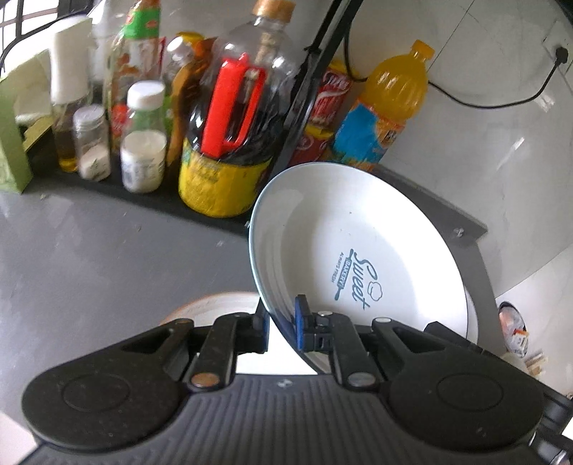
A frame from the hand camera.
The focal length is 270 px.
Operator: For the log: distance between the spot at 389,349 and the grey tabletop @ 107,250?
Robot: About 30cm
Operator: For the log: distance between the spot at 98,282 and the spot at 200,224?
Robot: About 15cm
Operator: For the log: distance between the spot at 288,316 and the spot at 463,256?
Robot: About 57cm
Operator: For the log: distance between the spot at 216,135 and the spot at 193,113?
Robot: About 5cm
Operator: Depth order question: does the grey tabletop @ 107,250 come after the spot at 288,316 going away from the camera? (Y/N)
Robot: Y
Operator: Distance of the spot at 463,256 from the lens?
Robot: About 53cm
